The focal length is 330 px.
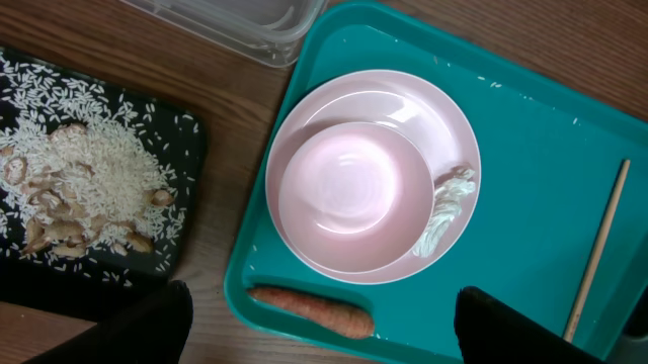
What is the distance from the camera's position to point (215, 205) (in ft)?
0.955

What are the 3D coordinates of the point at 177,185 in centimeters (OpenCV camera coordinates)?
(-12.6, 0.2, 28.1)

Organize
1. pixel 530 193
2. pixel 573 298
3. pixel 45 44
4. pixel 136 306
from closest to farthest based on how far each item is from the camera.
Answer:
pixel 136 306, pixel 45 44, pixel 530 193, pixel 573 298

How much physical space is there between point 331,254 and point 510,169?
189mm

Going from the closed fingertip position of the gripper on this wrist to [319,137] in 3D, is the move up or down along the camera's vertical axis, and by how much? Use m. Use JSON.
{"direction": "up", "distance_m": 0.071}

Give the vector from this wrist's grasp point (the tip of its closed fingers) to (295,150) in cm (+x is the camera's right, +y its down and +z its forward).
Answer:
(-2.4, -6.1, 17.7)

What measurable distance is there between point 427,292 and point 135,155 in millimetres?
298

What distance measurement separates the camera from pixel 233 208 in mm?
293

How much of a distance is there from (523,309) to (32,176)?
1.562 ft

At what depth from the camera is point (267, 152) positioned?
0.270 metres

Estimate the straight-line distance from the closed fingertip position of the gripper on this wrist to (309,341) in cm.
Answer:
24.7

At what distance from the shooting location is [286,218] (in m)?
0.272

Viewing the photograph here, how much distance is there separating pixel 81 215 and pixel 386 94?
27.1 cm

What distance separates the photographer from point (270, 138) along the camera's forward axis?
28.4cm

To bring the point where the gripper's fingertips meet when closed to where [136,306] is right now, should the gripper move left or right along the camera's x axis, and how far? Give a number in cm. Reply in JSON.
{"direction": "left", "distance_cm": 4.2}

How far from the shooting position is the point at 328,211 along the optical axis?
0.294 metres

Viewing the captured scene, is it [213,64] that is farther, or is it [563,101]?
[563,101]

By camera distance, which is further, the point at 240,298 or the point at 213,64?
the point at 240,298

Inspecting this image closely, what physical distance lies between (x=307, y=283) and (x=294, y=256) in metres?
0.031

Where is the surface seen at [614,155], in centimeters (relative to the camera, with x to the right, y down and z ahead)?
(28.4, -2.7, 32.0)

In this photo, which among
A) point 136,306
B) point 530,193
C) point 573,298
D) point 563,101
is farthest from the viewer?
point 573,298

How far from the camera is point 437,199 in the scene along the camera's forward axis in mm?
289

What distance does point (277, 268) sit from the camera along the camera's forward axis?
12.11 inches

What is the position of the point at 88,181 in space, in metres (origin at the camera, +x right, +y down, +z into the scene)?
(-0.189, -0.001, 0.261)

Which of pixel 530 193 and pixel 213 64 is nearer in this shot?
pixel 213 64

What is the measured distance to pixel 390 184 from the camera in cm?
29.5

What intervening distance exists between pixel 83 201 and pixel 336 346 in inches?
10.12
